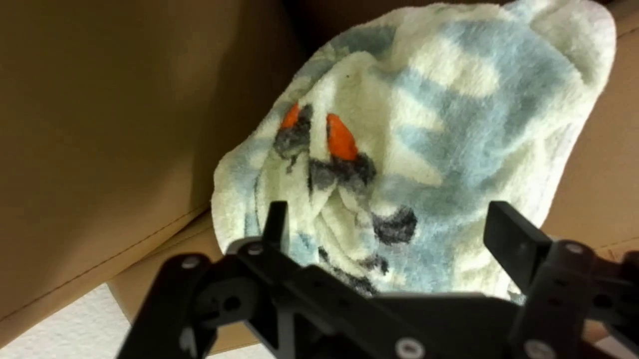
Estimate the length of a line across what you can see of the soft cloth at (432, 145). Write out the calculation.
Actual size ≈ 16.3 cm
Edge pixels: (249, 136), (571, 152)
Size in the image = sqrt((571 - 249)^2 + (152 - 136)^2) = 322 px
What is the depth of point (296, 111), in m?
0.205
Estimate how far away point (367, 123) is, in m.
0.189
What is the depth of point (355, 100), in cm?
19.8
